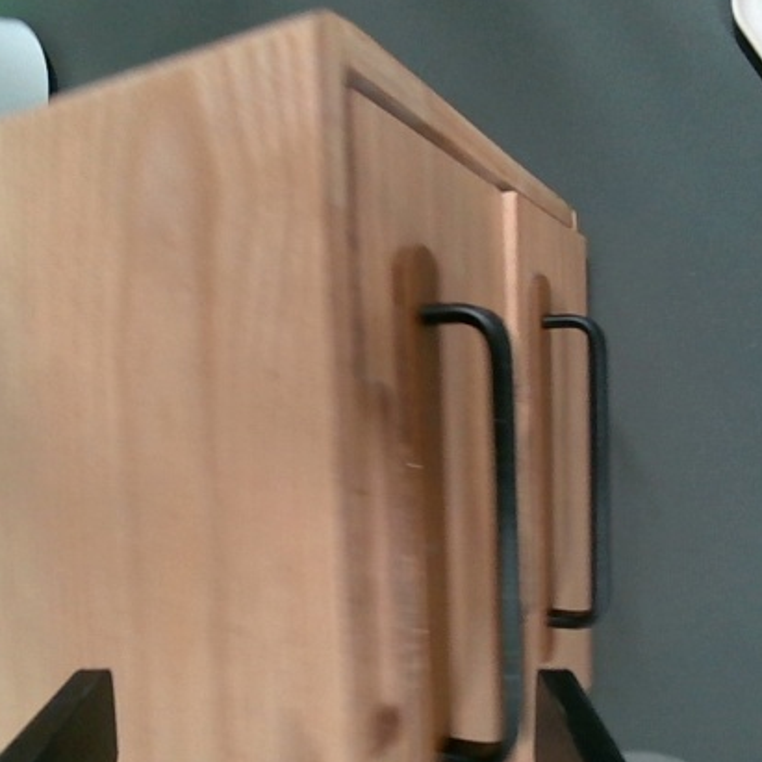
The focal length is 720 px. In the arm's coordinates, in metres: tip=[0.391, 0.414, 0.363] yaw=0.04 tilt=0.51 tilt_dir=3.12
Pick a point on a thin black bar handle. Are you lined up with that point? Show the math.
Thin black bar handle: at (462, 755)
Where the gripper would land: (506, 548)
Gap right in the picture ~ -0.009 m
Gap up in the picture ~ -0.073 m
Picture right, in the arm's axes = (cos(yaw), sin(yaw)) = (cos(0.04), sin(0.04)) = (0.999, 0.040)
Picture up, in the arm's axes = (-sin(yaw), cos(yaw)) = (-0.040, 0.999)
Move = gap right * picture right + gap up * picture up = -0.009 * (0.999, 0.040) + (-0.073) * (-0.040, 0.999) = (-0.006, -0.073) m
New position = tip + move = (0.391, 0.414) + (-0.006, -0.073) = (0.385, 0.341) m
Distance to move = sqrt((-0.006)**2 + (-0.073)**2) = 0.073 m
Lined up (within 0.02 m)? 0.073 >= 0.02, so no
